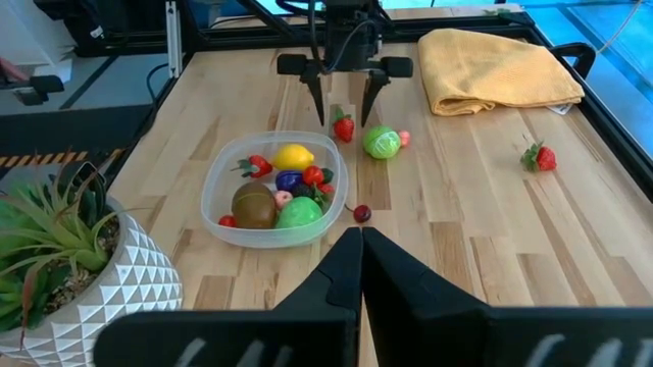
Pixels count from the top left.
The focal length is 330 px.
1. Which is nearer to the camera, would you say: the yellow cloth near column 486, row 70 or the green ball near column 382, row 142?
The green ball.
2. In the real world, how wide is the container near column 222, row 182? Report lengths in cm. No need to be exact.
About 18 centimeters.
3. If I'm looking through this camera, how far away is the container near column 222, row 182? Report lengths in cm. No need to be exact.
About 46 centimeters.
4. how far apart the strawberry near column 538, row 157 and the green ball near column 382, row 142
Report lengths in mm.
About 206 millimeters.
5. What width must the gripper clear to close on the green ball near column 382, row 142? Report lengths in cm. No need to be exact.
About 5 centimeters.
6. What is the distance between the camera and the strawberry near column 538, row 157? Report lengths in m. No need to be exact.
About 0.43 meters.
